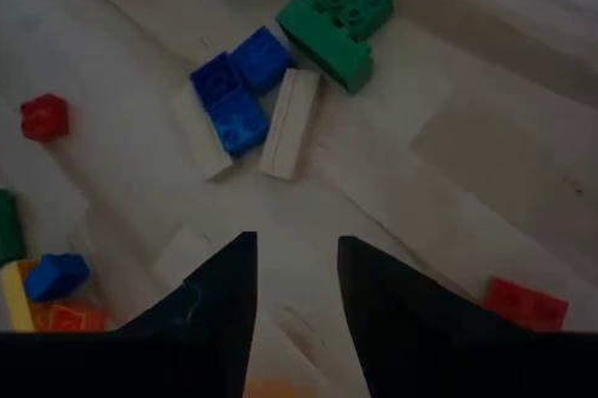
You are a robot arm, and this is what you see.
Gripper needs to line up with the blue brick seen at (262, 60). Right or left?
Options: left | right
=> left
The gripper should line up with the blue brick seen at (262, 60). Does that mean moving down or up in the image?
Options: up | down
=> up
